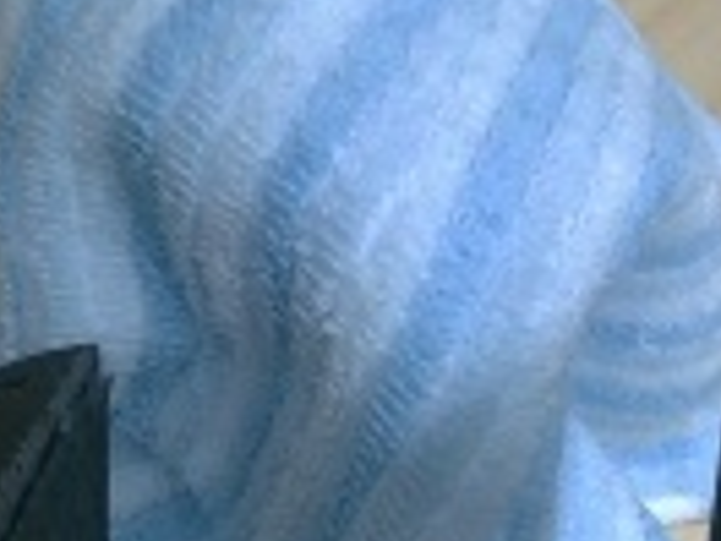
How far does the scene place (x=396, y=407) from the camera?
118 millimetres

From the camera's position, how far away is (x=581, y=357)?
0.19 metres

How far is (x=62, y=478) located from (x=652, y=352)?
0.401 feet

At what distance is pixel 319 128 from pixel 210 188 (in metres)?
0.01

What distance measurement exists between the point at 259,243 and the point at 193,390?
29mm

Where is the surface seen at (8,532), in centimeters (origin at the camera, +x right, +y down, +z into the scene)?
(-2.3, 1.7, 7.5)

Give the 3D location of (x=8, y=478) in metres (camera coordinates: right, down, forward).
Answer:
(-0.024, 0.014, 0.079)

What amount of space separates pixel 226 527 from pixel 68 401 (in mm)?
52

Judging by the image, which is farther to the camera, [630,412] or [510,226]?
[630,412]

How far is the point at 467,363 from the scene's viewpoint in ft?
0.39

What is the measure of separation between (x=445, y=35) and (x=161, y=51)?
0.04 metres

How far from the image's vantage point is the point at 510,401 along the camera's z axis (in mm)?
119

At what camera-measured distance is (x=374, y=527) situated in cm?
11.9

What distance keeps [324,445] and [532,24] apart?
0.211 ft

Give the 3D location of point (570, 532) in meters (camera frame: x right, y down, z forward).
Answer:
(0.030, 0.038, 0.172)

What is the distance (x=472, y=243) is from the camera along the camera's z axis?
12.4 centimetres

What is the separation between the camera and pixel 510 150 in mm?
134

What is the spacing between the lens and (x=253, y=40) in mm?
130

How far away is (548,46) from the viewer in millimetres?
153
